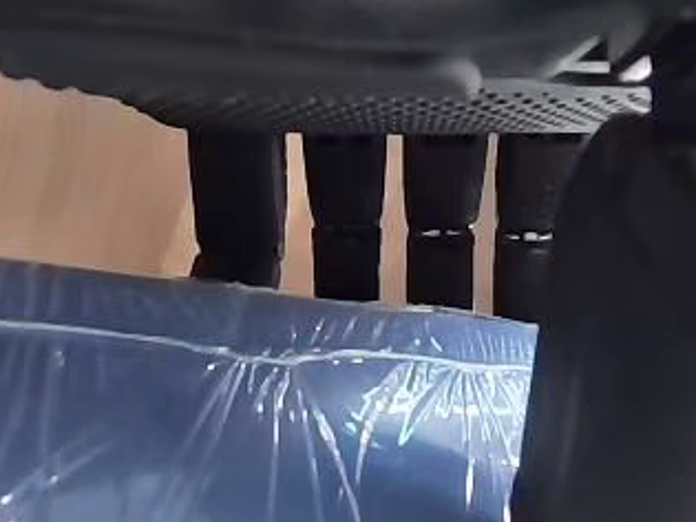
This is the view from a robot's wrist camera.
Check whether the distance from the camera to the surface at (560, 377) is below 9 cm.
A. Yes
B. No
A. Yes
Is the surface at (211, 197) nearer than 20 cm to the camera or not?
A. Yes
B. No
A. Yes
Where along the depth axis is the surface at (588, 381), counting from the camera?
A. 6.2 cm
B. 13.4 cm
A. 6.2 cm
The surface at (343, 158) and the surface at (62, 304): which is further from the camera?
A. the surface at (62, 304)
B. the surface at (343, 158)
B. the surface at (343, 158)
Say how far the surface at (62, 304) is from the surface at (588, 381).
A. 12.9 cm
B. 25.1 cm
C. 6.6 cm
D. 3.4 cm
C. 6.6 cm
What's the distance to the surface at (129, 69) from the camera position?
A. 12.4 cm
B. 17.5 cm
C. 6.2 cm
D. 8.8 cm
C. 6.2 cm
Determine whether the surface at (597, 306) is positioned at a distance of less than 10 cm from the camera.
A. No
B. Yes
B. Yes
